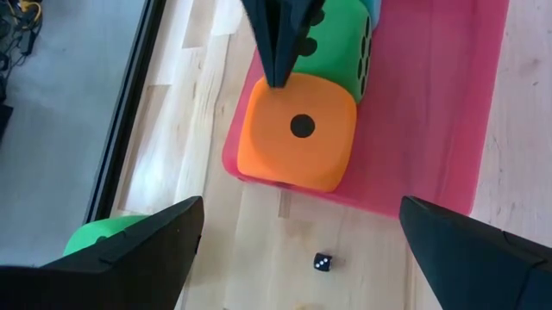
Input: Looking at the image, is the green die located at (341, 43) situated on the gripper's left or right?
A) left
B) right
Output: B
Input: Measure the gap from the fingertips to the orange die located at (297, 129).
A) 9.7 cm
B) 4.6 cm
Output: A
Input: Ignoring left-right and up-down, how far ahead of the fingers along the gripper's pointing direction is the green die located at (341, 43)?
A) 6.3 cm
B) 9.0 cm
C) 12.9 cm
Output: C
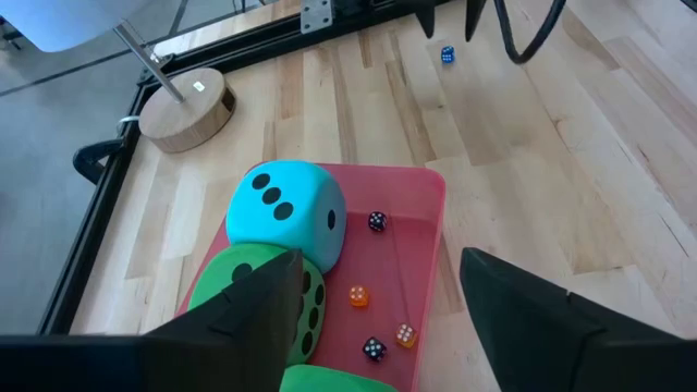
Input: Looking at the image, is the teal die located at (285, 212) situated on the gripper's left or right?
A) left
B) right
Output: A
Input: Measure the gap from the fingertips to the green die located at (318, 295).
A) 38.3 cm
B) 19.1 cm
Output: B
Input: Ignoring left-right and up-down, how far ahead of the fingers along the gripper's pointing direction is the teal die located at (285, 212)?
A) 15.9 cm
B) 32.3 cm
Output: A
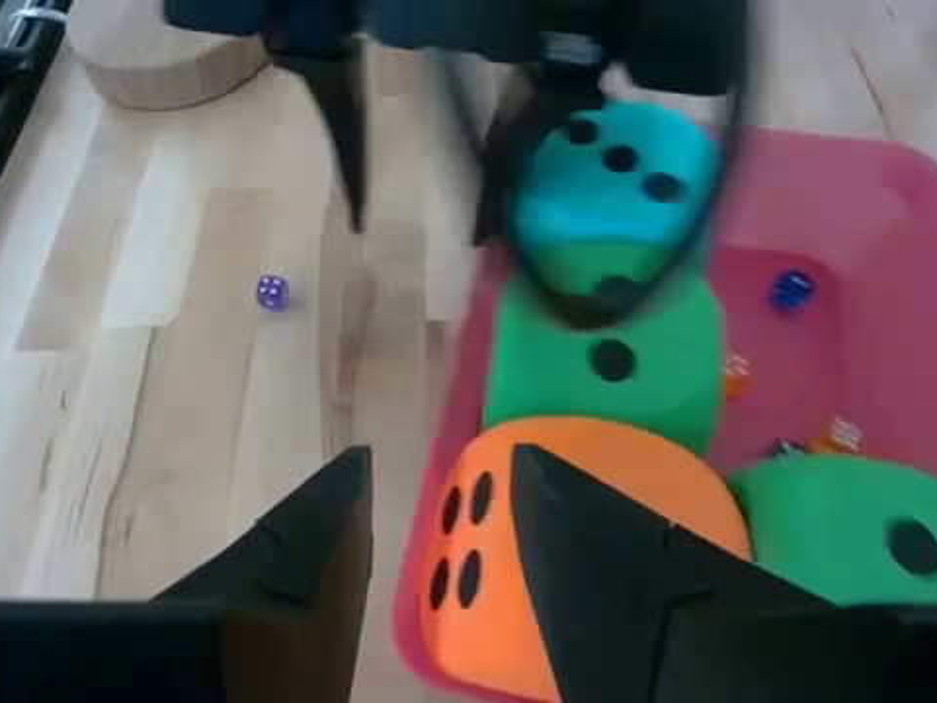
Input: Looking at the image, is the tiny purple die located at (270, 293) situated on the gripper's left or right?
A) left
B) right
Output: A
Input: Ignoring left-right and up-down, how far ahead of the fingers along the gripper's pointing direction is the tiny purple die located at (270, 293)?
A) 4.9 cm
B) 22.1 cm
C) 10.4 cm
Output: B
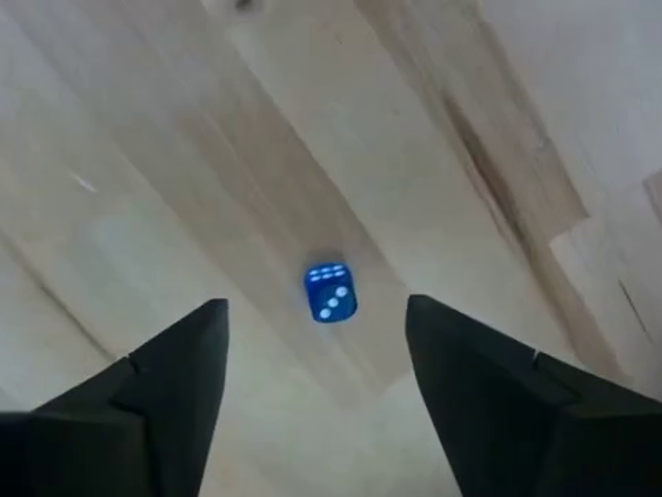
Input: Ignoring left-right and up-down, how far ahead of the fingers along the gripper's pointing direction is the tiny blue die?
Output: 2.1 cm
